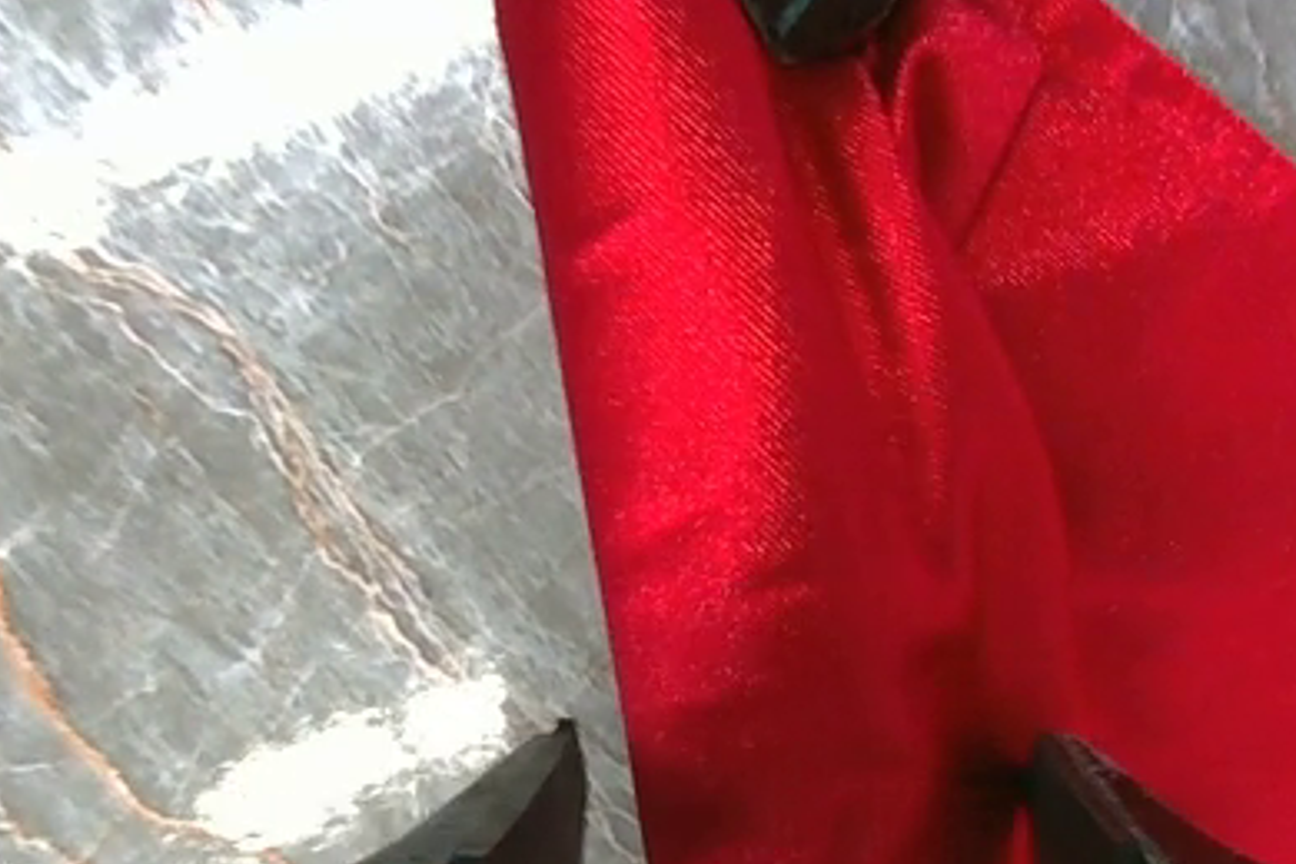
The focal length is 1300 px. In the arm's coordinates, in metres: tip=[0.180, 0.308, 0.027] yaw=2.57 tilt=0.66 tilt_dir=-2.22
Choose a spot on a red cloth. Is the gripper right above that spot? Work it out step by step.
Red cloth: at (1008, 413)
Going straight down, the gripper lands at: (803, 763)
Gap right in the image: about 0.025 m
Gap up in the image: about 0.040 m
Image right, in the arm's axes = (cos(yaw), sin(yaw)) = (cos(2.57), sin(2.57)) = (-0.841, 0.541)
Image up, in the arm's axes = (-sin(yaw), cos(yaw)) = (-0.541, -0.841)
Move = gap right * image right + gap up * image up = 0.025 * (-0.841, 0.541) + 0.040 * (-0.541, -0.841) = (-0.043, -0.020) m
Goal = tip + move = (0.180, 0.308) + (-0.043, -0.020) = (0.137, 0.288) m
Length of the move = sqrt((-0.043)^2 + (-0.020)^2) = 0.047 m
Lined up (within 0.02 m)? 0.047 >= 0.02, so no
